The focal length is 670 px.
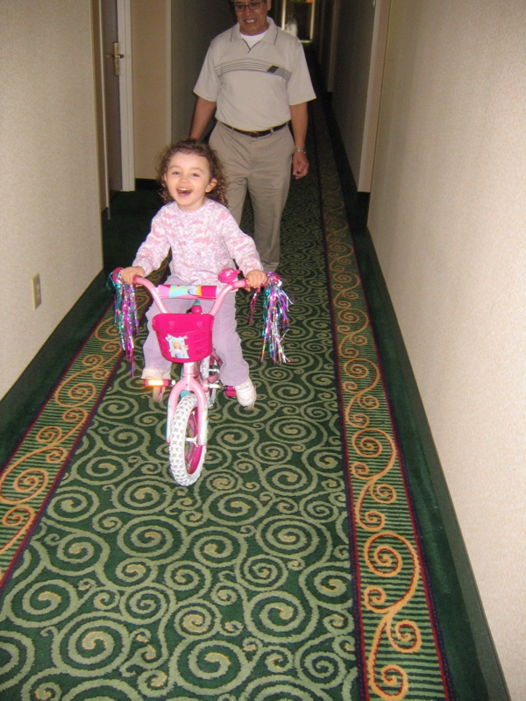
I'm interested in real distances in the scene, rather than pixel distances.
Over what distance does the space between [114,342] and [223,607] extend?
1.98m

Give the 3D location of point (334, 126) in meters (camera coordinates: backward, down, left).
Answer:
(-9.05, -3.02, -0.96)

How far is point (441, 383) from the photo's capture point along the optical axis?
2727 millimetres

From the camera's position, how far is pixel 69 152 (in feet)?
12.1

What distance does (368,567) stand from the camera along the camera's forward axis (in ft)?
7.72

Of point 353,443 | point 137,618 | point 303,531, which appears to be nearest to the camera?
point 137,618

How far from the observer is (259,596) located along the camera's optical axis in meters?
2.22

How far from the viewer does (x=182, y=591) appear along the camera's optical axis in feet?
7.30

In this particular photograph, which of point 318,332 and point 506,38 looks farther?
point 318,332

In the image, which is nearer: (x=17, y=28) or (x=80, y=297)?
(x=17, y=28)

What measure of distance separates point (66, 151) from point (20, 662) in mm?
2627

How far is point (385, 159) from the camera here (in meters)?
4.75

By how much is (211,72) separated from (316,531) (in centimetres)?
270

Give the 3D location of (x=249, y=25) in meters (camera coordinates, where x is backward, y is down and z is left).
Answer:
(-3.66, -1.77, 0.07)

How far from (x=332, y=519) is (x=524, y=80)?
1.64m

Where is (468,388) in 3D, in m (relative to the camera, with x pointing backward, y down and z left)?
(-2.33, 0.13, -0.71)

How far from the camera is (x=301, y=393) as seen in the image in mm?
3389

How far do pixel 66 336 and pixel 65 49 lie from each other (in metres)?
1.52

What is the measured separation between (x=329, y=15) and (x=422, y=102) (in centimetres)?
993

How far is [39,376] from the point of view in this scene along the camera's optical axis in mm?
3359

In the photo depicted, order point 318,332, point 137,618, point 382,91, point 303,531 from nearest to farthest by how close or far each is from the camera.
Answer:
point 137,618
point 303,531
point 318,332
point 382,91

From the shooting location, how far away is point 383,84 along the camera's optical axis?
5.17 metres

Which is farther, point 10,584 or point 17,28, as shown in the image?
point 17,28
